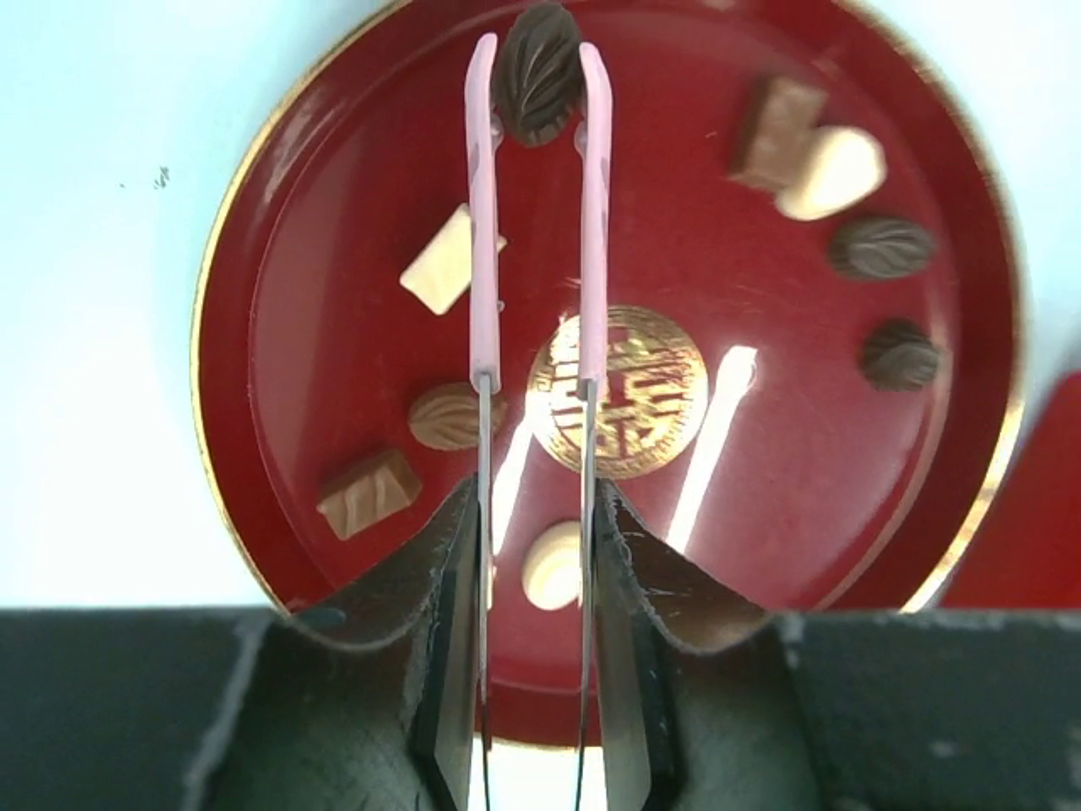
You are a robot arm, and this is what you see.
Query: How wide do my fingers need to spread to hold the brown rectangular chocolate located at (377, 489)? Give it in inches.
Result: 0.9
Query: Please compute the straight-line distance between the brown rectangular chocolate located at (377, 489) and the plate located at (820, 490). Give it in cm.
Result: 18.3
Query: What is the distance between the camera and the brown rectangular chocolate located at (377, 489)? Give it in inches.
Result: 9.8
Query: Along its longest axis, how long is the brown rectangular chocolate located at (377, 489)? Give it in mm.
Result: 37
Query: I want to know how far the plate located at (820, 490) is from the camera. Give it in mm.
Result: 279
